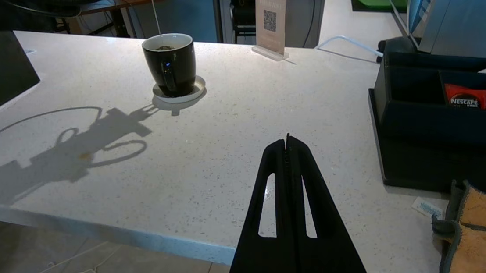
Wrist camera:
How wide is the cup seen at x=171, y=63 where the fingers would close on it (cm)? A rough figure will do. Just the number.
8
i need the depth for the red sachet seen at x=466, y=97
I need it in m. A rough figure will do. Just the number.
0.44
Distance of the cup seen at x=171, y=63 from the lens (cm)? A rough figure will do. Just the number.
48
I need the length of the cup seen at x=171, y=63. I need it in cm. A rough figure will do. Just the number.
12
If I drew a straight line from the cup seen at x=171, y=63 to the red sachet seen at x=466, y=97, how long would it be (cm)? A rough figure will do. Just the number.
48
